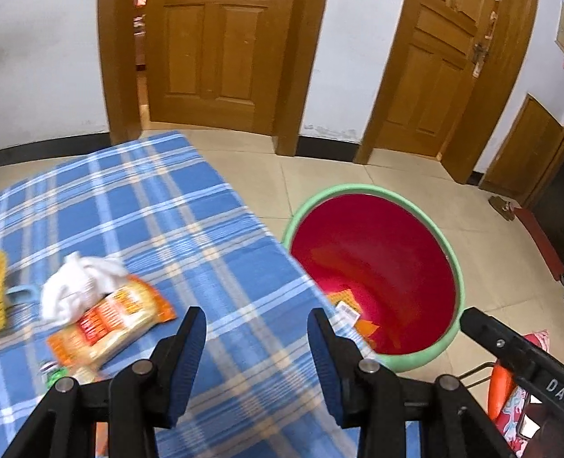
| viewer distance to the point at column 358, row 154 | 1.5 meters. |
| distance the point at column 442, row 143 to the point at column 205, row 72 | 1.7 meters. |
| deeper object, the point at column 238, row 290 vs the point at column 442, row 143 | The point at column 442, row 143. |
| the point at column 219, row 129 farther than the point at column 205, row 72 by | 0.2 meters. |
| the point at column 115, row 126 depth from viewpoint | 1.1 meters. |
